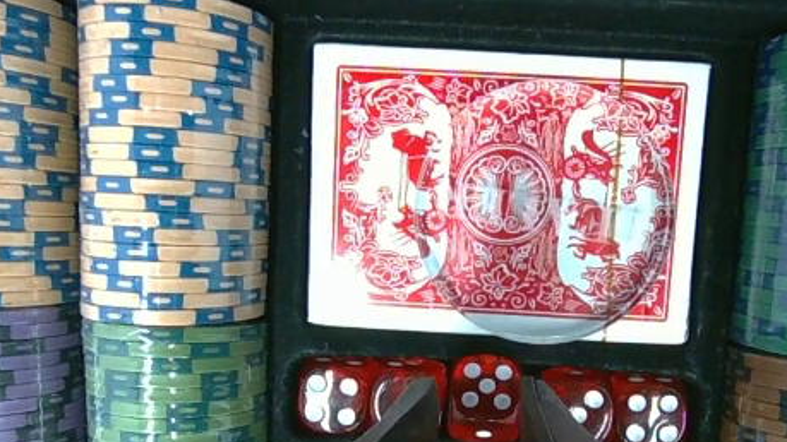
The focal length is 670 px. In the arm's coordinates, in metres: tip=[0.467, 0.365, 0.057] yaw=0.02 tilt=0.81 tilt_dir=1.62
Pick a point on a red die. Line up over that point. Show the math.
Red die: pixel (484, 388)
Going straight down, the gripper lands at: (479, 387)
Offset right in the picture ≈ 0.001 m
Offset up in the picture ≈ 0.000 m
Picture right, in the arm's axes = (cos(yaw), sin(yaw)) = (cos(0.02), sin(0.02)) = (1.000, 0.020)
Picture up, in the arm's axes = (-sin(yaw), cos(yaw)) = (-0.020, 1.000)
Move = offset right × picture right + offset up × picture up = 0.001 × (1.000, 0.020) + 0.000 × (-0.020, 1.000) = (0.001, 0.000) m
New position = tip + move = (0.467, 0.365) + (0.001, 0.000) = (0.468, 0.365) m
Distance to move = √(0.001² + 0.000²) = 0.001 m
Already lined up (within 0.02 m)? 0.001 < 0.02, so yes
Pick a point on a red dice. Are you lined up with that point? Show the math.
Red dice: pixel (583, 391)
Going straight down, the gripper lands at: (479, 387)
Offset right in the picture ≈ 0.025 m
Offset up in the picture ≈ -0.001 m
Picture right, in the arm's axes = (cos(yaw), sin(yaw)) = (cos(0.02), sin(0.02)) = (1.000, 0.020)
Picture up, in the arm's axes = (-sin(yaw), cos(yaw)) = (-0.020, 1.000)
Move = offset right × picture right + offset up × picture up = 0.025 × (1.000, 0.020) + (-0.001) × (-0.020, 1.000) = (0.025, -0.001) m
New position = tip + move = (0.467, 0.365) + (0.025, -0.001) = (0.492, 0.364) m
Distance to move = √(0.025² + (-0.001)²) = 0.025 m
Lined up (within 0.02 m)? 0.025 ≥ 0.02, so no
